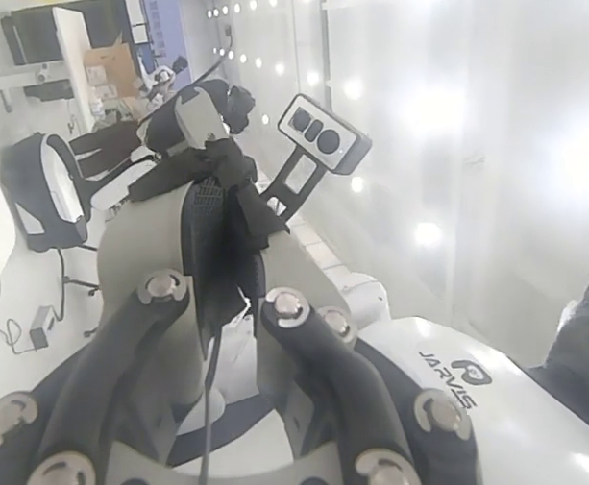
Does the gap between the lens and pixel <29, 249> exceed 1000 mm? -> Yes
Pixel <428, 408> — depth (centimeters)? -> Roughly 7.9 cm.
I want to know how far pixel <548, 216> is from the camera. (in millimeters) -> Looks like 4223 mm.
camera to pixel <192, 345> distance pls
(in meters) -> That's 0.092 m.
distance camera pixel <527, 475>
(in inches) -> Approximately 15.8 in.
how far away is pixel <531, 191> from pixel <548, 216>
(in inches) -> The distance is about 10.3 in.
